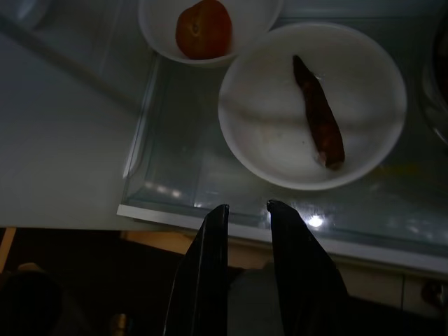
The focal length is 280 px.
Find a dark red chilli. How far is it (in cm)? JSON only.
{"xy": [319, 119], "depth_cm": 26.1}
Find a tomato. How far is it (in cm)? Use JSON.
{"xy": [203, 27], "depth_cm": 28.2}
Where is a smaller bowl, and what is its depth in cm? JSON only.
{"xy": [157, 22], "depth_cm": 30.9}
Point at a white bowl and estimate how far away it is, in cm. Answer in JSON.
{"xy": [244, 106], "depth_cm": 27.9}
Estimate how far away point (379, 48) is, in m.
0.24
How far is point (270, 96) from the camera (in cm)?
28.7
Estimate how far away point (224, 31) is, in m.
0.29
